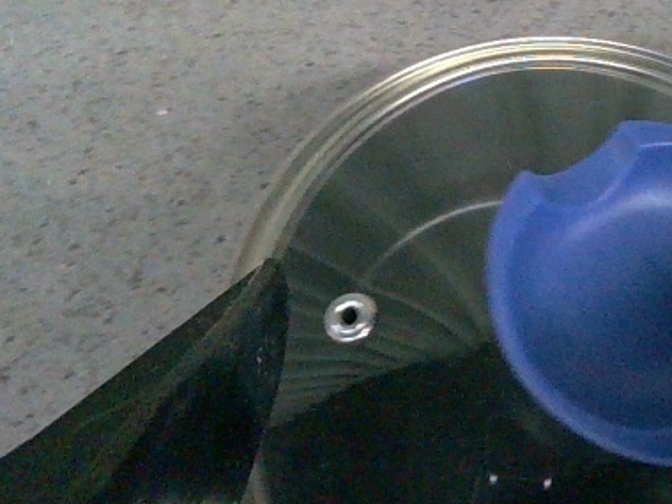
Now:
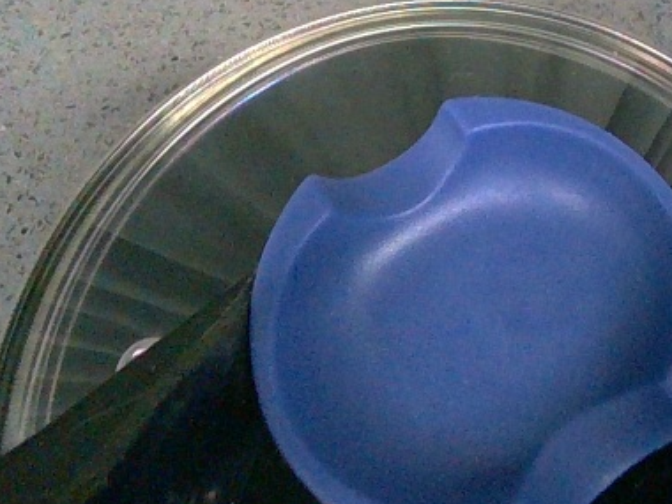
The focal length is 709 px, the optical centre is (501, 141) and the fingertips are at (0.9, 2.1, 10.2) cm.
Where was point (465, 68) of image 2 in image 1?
[590, 96]
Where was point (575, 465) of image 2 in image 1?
out of view
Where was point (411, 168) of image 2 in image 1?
[593, 169]
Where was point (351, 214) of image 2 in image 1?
[554, 202]
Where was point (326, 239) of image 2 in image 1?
[539, 219]
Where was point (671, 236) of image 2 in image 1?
out of view
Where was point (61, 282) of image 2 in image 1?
[272, 240]
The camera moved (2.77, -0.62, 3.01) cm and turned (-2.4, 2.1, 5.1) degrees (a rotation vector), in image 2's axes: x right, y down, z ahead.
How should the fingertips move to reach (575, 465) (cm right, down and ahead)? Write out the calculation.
Match in image 1: out of view, so can't triangulate
Estimated depth ≈ 8.4 cm
Right of the camera = (x - centre x) × depth / focal length = (575 - 501) × 8.4 / 709 = 0.9 cm
Down from the camera = (y - centre y) × depth / focal length = (465 - 141) × 8.4 / 709 = 3.8 cm
From the fingertips = (right, down, depth) - fingertips = (0.9, 3.8, 8.4) - (0.9, 2.1, 10.2) = (0.0, 1.7, -1.8) cm
If I closed now, would that point be between the fingertips? yes
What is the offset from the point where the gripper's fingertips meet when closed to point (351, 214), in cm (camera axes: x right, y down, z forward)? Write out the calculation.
Match in image 1: (554, 202)
Lens distortion: small
Corrected for the turn = (554, 202) rotated by (2.4, -2.1, -5.1) degrees = (532, 168)
Shift in x = 532 - 351 = 181 px
Pixels from centre = 532 - 501 = 31 px
Depth = (focal length × move right - pixels from centre × move ahead) / shift = (709 × 2.77 - 31 × 3.01) / 181 = (1963.93 - 93.31) / 181 = 1870.62 / 181 = 10.3 cm
Right of the camera = (x - centre x) × depth / focal length = (351 - 501) × 10.3 / 709 = -2.2 cm
Down from the camera = (y - centre y) × depth / focal length = (214 - 141) × 10.3 / 709 = 1.1 cm
From the fingertips = (right, down, depth) - fingertips = (-2.2, 1.1, 10.3) - (0.9, 2.1, 10.2) = (-3.1, -1.0, 0.1) cm
If I closed now, would that point be between the fingertips? maybe
